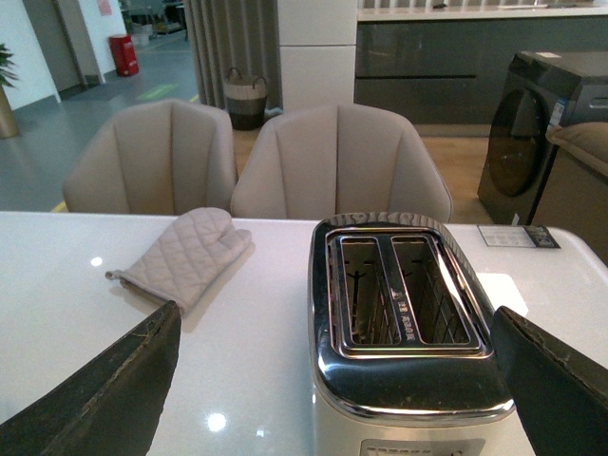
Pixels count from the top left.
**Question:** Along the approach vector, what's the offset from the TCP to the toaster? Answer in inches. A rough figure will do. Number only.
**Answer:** 4

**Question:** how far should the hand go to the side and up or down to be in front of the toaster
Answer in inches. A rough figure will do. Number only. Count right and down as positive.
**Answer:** 2, 6

